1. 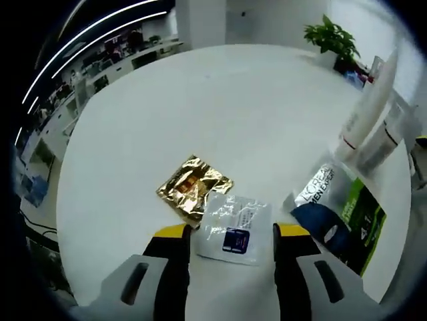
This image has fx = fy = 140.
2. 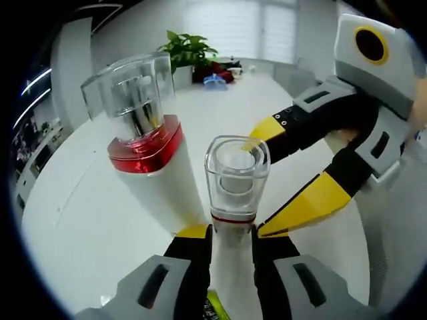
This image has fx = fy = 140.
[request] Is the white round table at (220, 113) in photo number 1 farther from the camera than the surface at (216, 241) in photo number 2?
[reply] Yes
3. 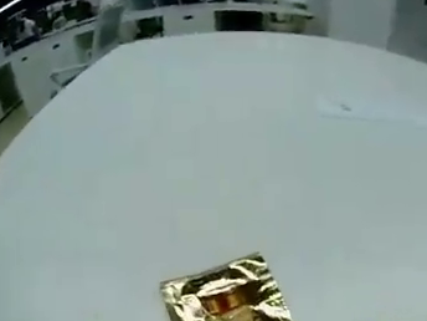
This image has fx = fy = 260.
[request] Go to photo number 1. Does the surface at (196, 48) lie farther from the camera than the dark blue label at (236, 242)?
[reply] Yes
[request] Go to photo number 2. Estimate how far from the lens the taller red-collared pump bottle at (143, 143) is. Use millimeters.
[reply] ~54 mm
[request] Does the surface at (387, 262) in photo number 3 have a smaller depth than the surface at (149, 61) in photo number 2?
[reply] No
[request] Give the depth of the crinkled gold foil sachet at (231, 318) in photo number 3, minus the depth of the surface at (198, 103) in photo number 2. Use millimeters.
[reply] -330 mm
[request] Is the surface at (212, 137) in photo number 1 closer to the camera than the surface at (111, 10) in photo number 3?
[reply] Yes
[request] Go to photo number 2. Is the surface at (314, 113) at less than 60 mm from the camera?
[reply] No
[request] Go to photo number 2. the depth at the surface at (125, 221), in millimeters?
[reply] ~146 mm
